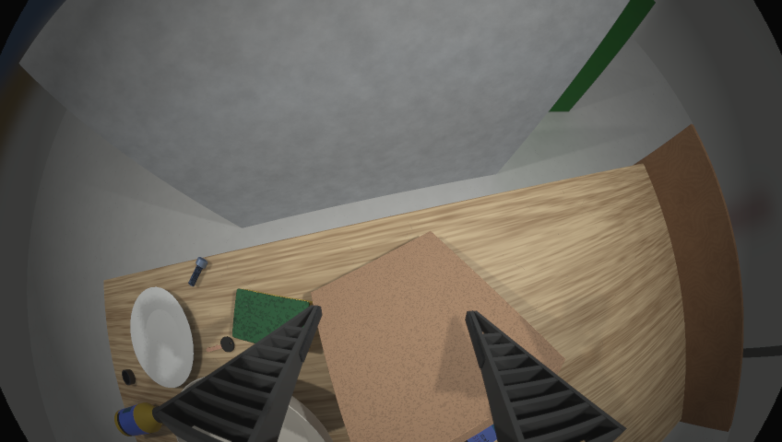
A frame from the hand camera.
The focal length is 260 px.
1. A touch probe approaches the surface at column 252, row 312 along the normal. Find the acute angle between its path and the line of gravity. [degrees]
0°
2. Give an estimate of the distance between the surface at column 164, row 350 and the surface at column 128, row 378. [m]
0.157 meters
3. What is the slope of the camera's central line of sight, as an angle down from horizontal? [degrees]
74°
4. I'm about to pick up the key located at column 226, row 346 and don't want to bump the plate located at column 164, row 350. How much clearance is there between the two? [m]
0.021 meters
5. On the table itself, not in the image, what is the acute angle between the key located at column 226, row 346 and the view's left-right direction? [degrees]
31°
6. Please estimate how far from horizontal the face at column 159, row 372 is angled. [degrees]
17°
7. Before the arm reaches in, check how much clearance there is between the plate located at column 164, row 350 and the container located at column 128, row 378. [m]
0.057 meters
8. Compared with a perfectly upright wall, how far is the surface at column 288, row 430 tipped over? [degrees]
90°
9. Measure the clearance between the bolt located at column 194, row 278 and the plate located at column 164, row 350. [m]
0.037 meters
